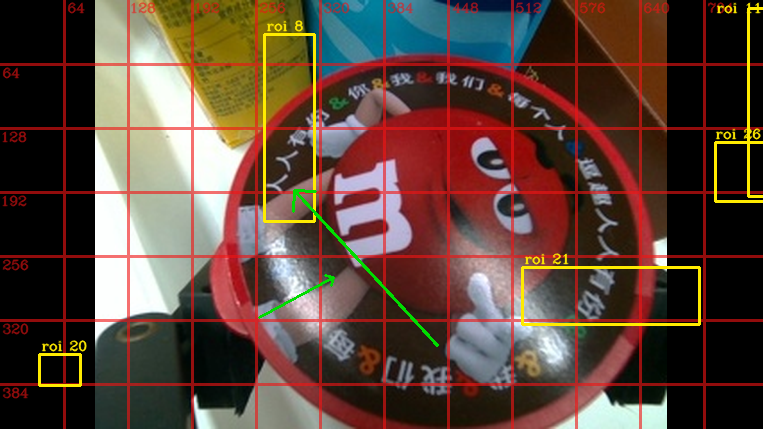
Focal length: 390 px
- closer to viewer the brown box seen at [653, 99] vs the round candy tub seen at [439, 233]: round candy tub
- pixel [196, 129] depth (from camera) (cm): 16.0
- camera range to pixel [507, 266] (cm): 4.9
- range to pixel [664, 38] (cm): 11.8
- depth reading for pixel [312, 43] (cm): 13.2
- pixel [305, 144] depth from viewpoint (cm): 5.8
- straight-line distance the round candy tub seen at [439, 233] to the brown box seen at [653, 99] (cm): 9.7
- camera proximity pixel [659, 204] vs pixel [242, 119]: pixel [659, 204]
